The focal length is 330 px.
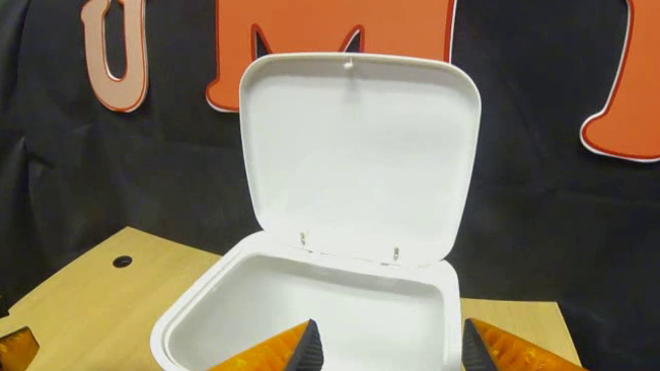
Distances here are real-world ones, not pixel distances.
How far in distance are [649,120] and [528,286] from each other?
36.5 centimetres

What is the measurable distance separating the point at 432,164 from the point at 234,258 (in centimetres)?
19.0

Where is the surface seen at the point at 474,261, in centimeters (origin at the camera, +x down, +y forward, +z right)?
(13.5, 45.6, 22.2)

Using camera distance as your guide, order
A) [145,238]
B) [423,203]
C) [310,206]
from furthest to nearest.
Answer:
[145,238] > [310,206] > [423,203]

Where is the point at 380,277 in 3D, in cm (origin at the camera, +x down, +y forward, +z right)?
(8.8, 26.2, 4.1)

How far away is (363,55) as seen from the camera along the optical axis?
0.635 feet

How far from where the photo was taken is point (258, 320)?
293mm

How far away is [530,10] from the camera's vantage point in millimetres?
237

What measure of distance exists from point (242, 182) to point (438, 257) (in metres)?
0.33

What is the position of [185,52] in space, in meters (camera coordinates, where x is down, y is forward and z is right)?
(-0.207, 0.389, -0.212)

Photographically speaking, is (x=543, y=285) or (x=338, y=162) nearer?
(x=338, y=162)

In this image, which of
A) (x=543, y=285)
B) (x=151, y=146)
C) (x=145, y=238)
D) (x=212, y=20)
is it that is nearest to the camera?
(x=212, y=20)

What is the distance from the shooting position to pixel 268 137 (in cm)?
25.6

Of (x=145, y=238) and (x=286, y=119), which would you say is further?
(x=145, y=238)

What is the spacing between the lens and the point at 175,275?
59.3 cm

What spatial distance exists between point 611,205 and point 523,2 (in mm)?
323

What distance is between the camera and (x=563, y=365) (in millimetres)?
75

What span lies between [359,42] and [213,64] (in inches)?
7.91

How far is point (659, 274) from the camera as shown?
312mm

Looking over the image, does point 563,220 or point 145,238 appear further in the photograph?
point 145,238

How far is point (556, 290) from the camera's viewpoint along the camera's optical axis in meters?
0.44

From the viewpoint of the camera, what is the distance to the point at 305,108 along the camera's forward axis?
23.1 cm

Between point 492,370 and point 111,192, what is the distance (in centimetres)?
87.3
